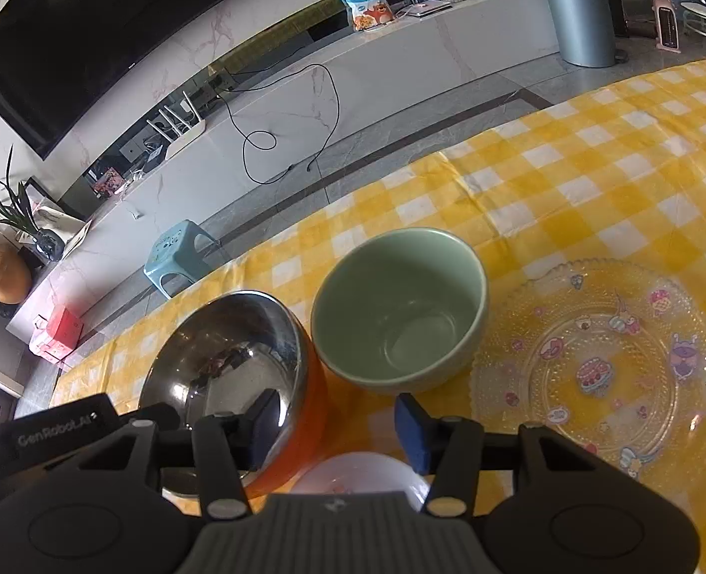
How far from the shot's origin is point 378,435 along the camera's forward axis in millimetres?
202

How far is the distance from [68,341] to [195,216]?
901 mm

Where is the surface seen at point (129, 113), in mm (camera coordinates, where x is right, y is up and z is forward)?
(-904, 737, 1223)

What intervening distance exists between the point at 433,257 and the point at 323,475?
0.139 m

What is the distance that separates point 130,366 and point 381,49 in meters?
1.207

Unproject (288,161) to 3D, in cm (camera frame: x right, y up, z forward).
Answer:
(-23.3, 46.5, 131.7)

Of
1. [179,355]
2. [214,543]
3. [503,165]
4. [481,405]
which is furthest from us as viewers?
[503,165]

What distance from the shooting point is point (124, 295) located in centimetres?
141.3

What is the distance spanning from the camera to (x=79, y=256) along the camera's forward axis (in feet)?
4.408

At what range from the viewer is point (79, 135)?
1.201 metres

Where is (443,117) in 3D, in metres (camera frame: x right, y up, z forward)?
(0.303, 0.564, 1.129)

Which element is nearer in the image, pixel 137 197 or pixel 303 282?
pixel 303 282

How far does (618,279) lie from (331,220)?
24.7 cm

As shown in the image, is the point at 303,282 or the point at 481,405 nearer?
the point at 481,405

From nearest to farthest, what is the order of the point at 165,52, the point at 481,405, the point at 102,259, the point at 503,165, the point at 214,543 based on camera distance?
the point at 214,543
the point at 481,405
the point at 503,165
the point at 165,52
the point at 102,259

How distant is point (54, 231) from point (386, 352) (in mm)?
1848

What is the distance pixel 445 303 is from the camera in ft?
0.708

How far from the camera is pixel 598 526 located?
0.043 m

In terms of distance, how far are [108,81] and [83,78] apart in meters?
0.114

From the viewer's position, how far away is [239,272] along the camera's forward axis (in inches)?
14.16

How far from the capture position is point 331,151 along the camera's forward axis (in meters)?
1.293

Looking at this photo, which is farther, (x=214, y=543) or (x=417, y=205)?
(x=417, y=205)

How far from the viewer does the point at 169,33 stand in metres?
0.991
